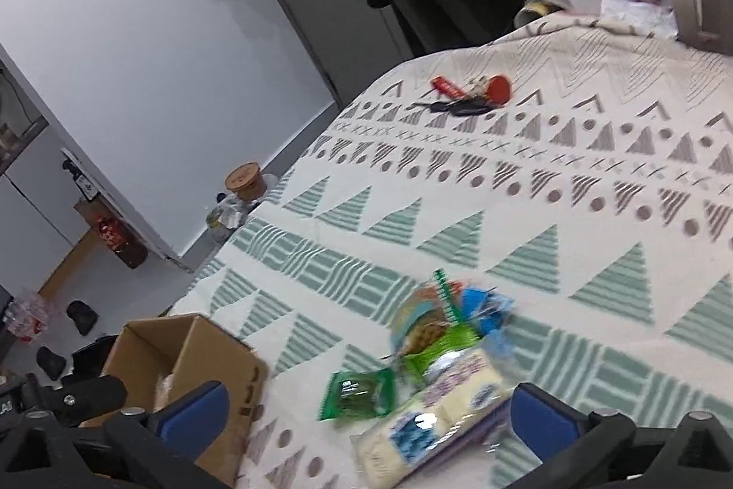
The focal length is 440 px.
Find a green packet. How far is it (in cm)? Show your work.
Position in the image: (359, 393)
Edge pixels: (323, 398), (396, 391)
Size in pixels = √((396 − 323)² + (398 − 391)²) = 73 px
Physical size ≈ 5.7 cm
Depth = focal length × physical size ÷ size in pixels = 440 × 5.7 ÷ 73 = 34.4 cm
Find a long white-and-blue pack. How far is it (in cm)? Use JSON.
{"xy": [435, 423], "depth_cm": 26.5}
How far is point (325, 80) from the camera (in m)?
1.70
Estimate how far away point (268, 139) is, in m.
1.60
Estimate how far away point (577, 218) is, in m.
0.36
